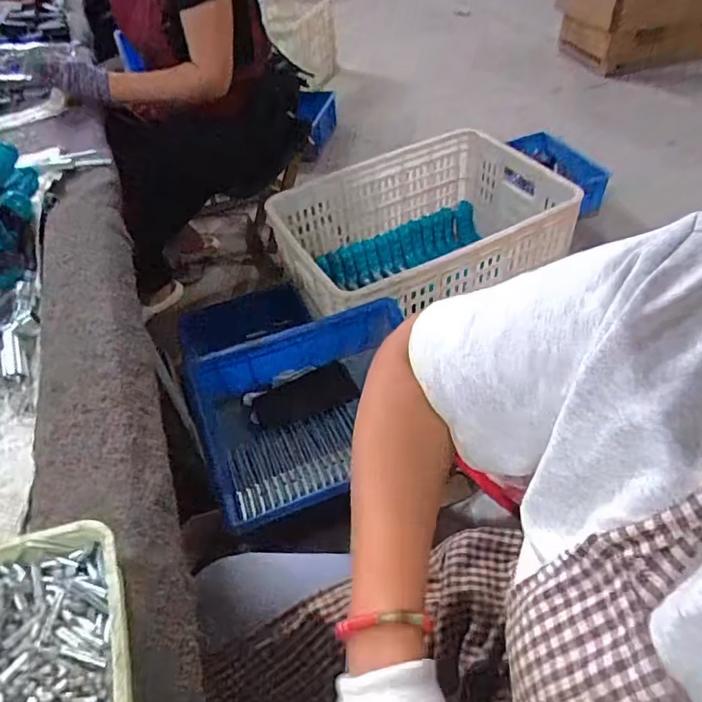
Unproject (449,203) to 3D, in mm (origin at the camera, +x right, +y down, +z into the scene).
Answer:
(261, -389, 1407)

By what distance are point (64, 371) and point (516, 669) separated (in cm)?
44.1

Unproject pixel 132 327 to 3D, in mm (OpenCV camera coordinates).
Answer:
(-232, -25, 564)

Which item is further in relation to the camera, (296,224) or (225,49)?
(296,224)

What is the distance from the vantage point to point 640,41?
5.911 feet

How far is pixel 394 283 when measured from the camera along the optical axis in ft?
3.296

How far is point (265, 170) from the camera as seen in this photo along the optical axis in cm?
170.3

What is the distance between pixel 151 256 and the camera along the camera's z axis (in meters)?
1.472

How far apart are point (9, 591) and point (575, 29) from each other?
2101 millimetres

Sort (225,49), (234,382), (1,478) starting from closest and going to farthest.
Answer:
1. (1,478)
2. (234,382)
3. (225,49)

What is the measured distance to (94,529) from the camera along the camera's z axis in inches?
13.54

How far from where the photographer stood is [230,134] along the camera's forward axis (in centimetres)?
145.1

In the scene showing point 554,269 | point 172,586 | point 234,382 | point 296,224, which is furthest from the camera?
point 296,224

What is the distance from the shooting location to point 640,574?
0.758ft

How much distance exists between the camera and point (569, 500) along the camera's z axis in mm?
272

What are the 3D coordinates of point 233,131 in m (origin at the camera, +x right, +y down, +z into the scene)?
(-0.318, -0.595, 1.442)

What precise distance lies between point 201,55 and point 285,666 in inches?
45.89

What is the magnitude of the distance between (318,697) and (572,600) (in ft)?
1.036

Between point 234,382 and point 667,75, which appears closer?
point 234,382

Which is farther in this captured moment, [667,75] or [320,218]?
[667,75]

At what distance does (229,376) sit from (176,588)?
47.2 cm

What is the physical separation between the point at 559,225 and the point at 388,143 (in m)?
1.319

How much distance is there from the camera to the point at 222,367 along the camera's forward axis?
80.3cm
